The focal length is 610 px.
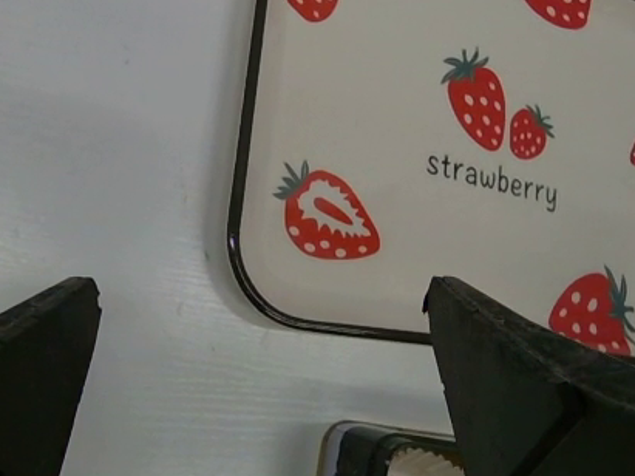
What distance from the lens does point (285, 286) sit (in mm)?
304

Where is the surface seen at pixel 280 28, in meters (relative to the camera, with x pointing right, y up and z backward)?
(-0.020, 0.110, -0.314)

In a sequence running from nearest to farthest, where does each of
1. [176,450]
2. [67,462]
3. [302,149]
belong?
[67,462] < [176,450] < [302,149]

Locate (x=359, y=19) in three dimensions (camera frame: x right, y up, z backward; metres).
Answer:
(0.023, 0.123, -0.339)

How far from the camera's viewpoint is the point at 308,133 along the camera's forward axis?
12.50 inches

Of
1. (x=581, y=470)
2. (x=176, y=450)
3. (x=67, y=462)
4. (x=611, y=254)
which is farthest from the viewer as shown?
(x=611, y=254)

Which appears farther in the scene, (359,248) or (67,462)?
(359,248)

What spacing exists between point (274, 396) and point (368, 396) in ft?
0.182

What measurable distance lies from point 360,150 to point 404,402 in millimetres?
140

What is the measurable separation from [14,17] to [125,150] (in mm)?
75

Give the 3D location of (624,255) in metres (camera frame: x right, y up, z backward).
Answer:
(0.215, -0.012, -0.433)

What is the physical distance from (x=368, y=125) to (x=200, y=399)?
0.557ft

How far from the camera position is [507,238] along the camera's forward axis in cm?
38.1

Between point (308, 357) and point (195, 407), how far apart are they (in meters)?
0.063

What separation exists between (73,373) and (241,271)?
151 millimetres

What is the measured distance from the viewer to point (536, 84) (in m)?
0.404

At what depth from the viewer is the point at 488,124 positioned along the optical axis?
0.381 m

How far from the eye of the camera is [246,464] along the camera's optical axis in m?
0.291

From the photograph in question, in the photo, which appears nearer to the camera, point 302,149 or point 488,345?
point 488,345

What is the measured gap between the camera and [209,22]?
0.299 metres

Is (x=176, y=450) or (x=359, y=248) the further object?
(x=359, y=248)

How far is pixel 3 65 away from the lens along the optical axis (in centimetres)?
25.2

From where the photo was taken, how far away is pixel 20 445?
0.104 meters
